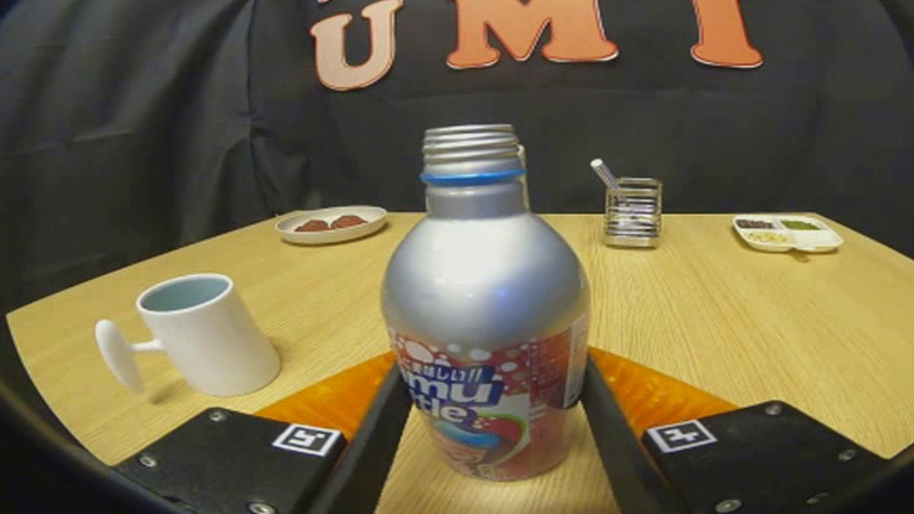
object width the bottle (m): 0.06
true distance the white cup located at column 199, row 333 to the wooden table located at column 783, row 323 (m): 0.43
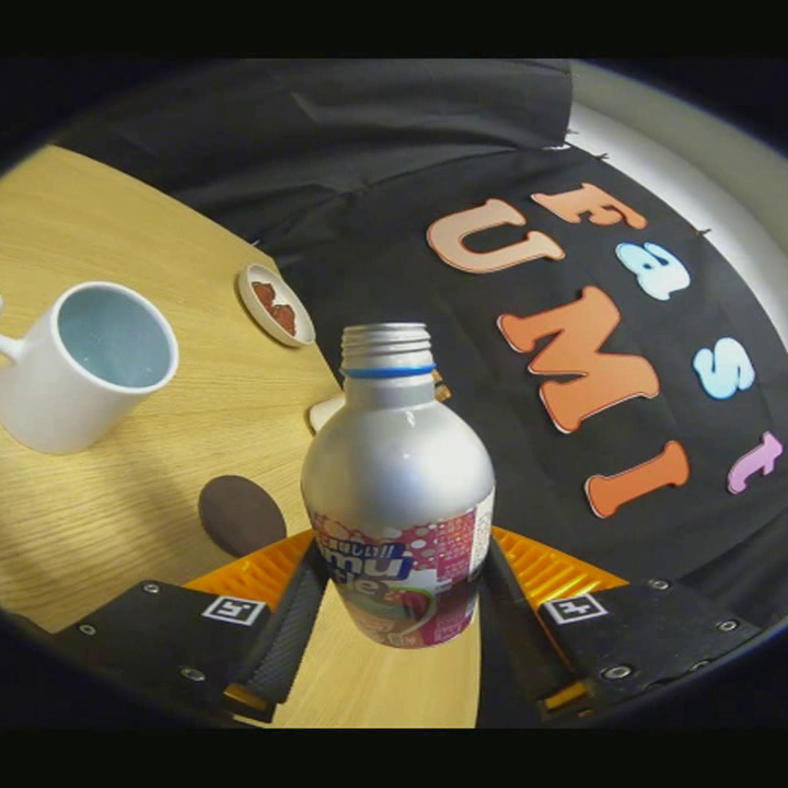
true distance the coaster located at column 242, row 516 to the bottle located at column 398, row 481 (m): 0.23
